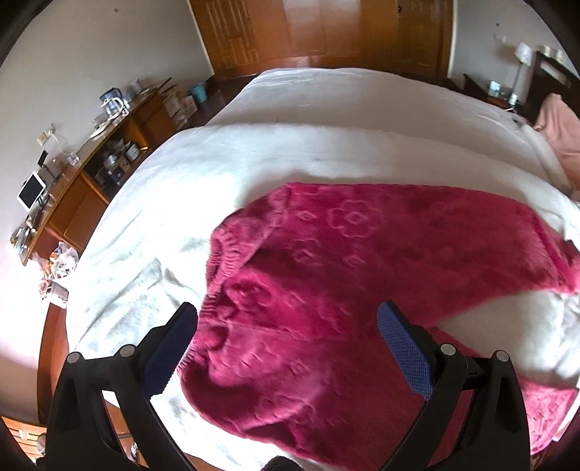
When you look at this picture and think about how far things are from the camera, which would you say is nearer, the surface at [472, 156] or the surface at [220, 351]? Reply in plain English.
The surface at [220, 351] sits closer.

Does the surface at [320, 56] lie beyond 400 centimeters of the camera? Write 1 for yes and 0 for no.
0

Let me know the depth of the surface at [320, 88]. Reply in plain English.
94.2 centimeters from the camera.

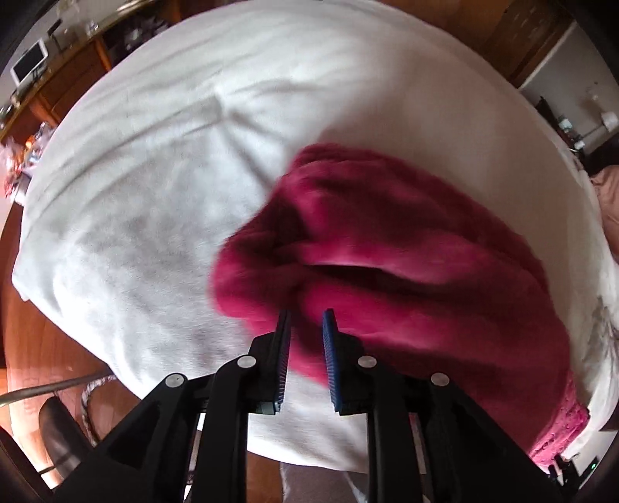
When you look at this picture and think about how far things are from the camera, which would you say is nearer, the surface at [215, 311] or the surface at [472, 111]? Reply in plain English.
The surface at [215, 311] sits closer.

Does the surface at [301, 154] lie beyond 10 centimeters of the camera? Write 1 for yes and 0 for no.
1

Let me know the depth of the surface at [264, 217]. Reply in plain English.
18.4 centimeters from the camera.

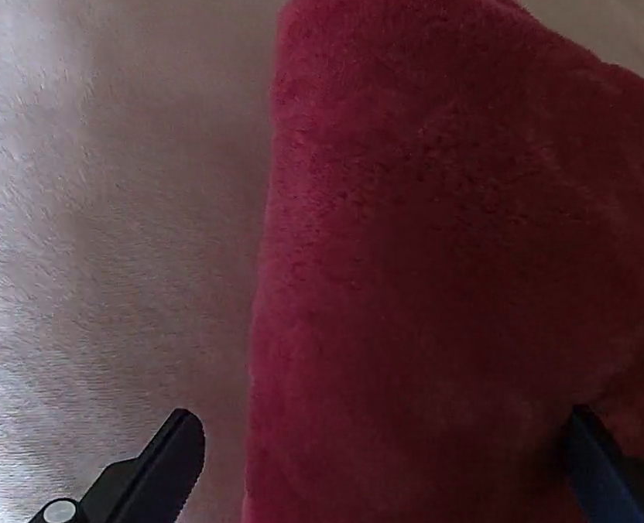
When you look at this picture and think about how far things are from the camera, which would you say is nearer, the surface at [512, 79] or the surface at [185, 135]? Reply in plain English.
The surface at [512, 79] sits closer.

Does the surface at [523, 295] lie beyond 20 centimeters of the camera? Write 1 for yes and 0 for no.
0

Let me know the depth of the surface at [230, 480]. Reply in plain English.
15.3 centimeters from the camera.

